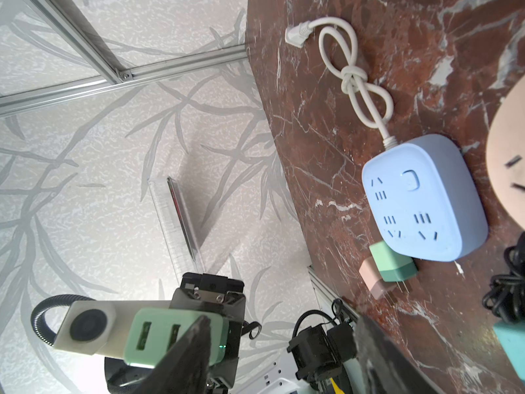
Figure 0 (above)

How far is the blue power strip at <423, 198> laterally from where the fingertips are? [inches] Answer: right 4.6
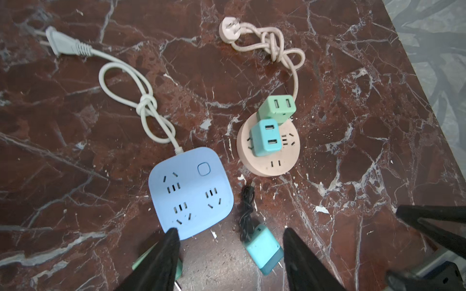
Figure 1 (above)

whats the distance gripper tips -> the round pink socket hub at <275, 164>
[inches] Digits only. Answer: 6.8
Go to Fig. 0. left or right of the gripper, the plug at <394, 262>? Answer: right
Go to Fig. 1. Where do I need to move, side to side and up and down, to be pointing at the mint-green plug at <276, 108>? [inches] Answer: right 2.4 / up 1.2
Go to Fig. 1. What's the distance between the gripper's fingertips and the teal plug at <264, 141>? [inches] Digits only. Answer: 5.2
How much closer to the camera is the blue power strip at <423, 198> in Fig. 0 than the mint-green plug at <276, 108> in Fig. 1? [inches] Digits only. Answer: 1.6
